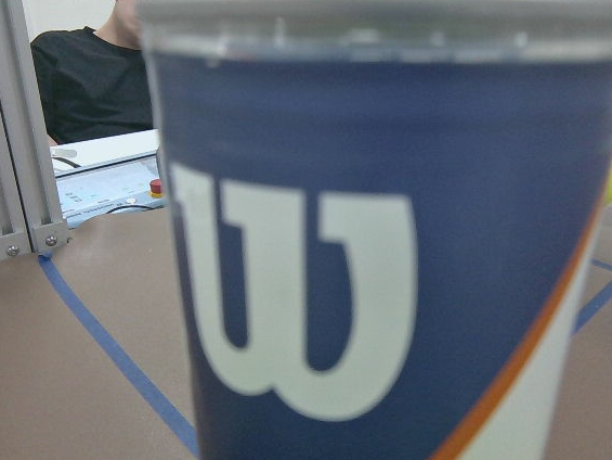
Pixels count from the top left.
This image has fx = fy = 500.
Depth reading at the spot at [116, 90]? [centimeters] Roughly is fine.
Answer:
129
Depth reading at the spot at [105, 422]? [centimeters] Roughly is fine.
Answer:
29
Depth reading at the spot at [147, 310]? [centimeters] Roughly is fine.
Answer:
39
